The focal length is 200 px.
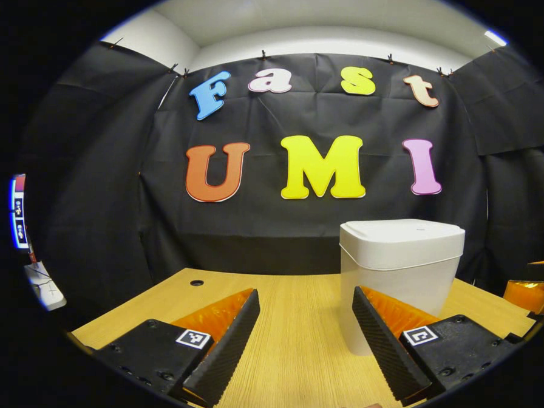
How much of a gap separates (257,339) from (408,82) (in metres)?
1.372

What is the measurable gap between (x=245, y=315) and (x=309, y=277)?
1.864 ft

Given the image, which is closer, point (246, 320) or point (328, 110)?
point (246, 320)

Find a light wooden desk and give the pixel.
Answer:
(297, 345)

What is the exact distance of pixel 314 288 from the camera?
1.753 feet

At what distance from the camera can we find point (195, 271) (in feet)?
2.217

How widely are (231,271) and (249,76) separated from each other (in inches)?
40.43

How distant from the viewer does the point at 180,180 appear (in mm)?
744

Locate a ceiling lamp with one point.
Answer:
(495, 37)

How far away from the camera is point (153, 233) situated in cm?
72.7

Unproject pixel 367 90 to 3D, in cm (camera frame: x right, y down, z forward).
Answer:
(43.5, -65.1, 71.8)

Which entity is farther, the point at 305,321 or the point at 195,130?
the point at 195,130

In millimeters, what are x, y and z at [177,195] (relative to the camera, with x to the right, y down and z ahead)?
(-391, -43, 734)

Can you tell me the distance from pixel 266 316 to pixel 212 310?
36.7cm

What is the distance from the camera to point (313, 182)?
27.68 inches

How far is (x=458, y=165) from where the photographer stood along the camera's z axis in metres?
0.555

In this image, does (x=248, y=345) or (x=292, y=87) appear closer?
(x=248, y=345)

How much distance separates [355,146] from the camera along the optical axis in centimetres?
70.1

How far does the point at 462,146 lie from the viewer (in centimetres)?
53.3
